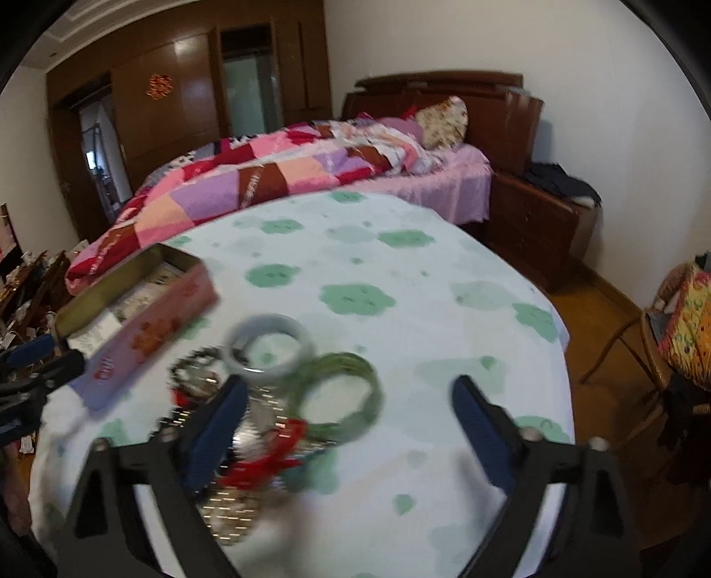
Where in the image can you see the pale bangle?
(293,329)

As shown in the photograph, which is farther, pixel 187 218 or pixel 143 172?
pixel 143 172

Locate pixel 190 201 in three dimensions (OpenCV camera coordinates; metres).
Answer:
(-0.521, -0.342, 0.756)

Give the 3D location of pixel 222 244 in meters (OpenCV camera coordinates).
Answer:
(-0.186, -0.088, 0.369)

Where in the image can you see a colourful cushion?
[685, 329]

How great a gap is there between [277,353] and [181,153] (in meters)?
3.322

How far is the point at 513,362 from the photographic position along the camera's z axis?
174 millimetres

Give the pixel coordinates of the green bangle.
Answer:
[356, 363]

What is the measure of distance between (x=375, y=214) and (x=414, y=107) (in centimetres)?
165.4

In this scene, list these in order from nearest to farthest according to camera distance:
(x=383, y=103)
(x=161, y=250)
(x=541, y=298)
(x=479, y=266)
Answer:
(x=541, y=298), (x=479, y=266), (x=161, y=250), (x=383, y=103)

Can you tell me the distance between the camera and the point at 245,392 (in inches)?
3.85

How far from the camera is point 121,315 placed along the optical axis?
10.15 inches

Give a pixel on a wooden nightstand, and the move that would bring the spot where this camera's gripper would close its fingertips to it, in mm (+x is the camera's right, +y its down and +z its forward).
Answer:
(533, 222), offset (886, -419, 901)

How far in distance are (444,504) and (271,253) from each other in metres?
0.320

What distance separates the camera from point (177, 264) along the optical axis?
1.025ft

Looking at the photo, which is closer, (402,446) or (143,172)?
(402,446)

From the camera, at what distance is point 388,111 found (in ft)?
5.799

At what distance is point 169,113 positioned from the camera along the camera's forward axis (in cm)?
196.0

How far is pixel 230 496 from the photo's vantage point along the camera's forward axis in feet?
0.363

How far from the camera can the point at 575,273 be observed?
1.122 meters

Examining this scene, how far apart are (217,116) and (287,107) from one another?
33.13 inches
